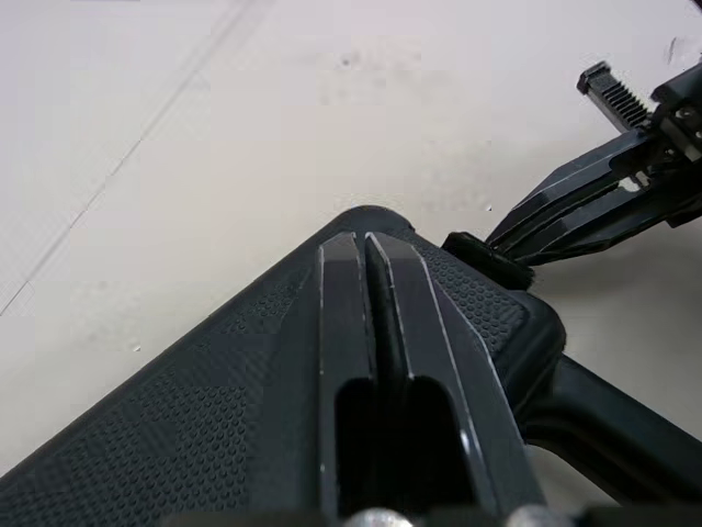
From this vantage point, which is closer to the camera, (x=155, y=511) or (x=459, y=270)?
(x=155, y=511)

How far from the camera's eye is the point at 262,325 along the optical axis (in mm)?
117

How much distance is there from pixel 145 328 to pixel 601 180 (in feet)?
0.735

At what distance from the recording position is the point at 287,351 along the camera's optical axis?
0.205ft

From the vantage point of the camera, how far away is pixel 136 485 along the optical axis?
0.091 metres

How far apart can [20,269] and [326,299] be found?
27.7 centimetres

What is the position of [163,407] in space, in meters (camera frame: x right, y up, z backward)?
(-0.045, -0.035, -0.103)

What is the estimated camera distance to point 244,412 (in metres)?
0.097

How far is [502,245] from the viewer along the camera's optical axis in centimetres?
18.8

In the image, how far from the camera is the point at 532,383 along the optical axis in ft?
0.337

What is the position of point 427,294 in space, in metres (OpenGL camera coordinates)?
(0.012, -0.005, -0.069)

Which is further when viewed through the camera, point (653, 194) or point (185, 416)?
point (653, 194)

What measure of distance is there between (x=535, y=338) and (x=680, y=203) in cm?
12.0

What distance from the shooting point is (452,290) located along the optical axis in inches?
4.44

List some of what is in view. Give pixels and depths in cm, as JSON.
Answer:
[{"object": "textured lid", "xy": [187, 407], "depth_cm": 10.1}]

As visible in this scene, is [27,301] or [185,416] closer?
[185,416]

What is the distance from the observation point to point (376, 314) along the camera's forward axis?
0.233 ft

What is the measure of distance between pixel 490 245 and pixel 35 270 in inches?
10.36
